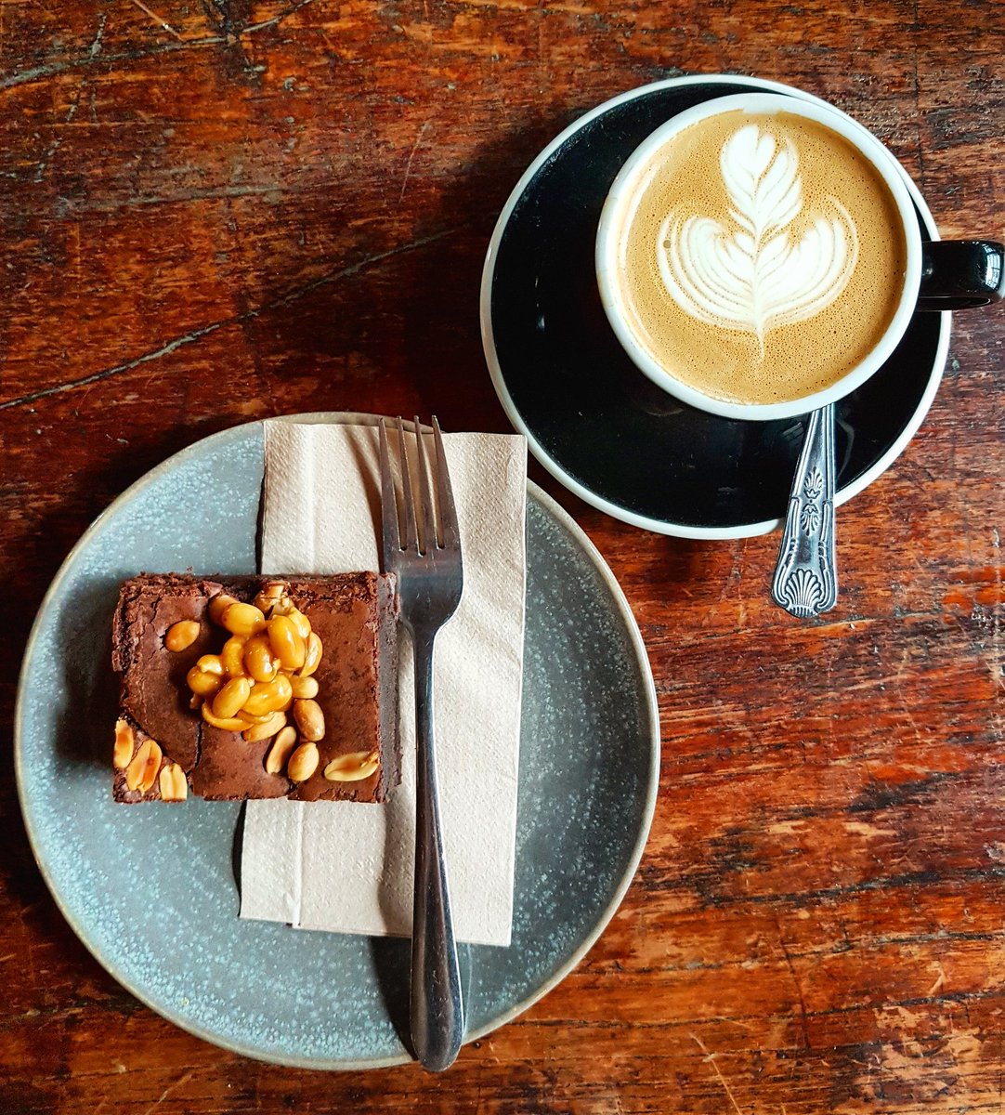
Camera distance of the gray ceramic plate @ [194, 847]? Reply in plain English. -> The range from the camera to the gray ceramic plate @ [194, 847] is 42.7cm.
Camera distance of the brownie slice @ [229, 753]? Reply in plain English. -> The range from the camera to the brownie slice @ [229, 753] is 40.8cm.
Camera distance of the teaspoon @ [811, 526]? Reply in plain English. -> The range from the camera to the teaspoon @ [811, 526] is 42.2cm.
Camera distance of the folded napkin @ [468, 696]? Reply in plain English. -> The range from the camera to the folded napkin @ [468, 696] is 42.8cm.
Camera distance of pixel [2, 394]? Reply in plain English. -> The range from the camera to pixel [2, 394] is 45.4cm.
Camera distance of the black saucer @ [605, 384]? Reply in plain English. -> The range from the camera to the black saucer @ [605, 384] is 42.6cm.
